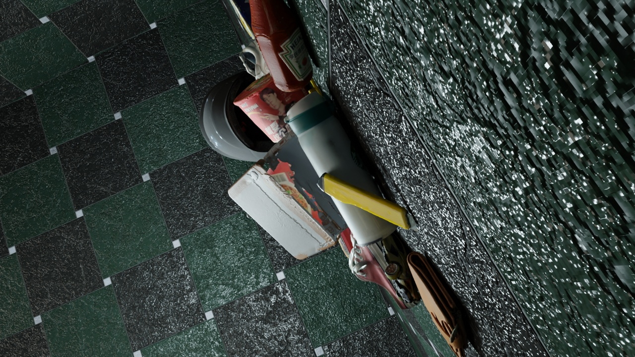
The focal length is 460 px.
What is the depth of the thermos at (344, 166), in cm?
64.7
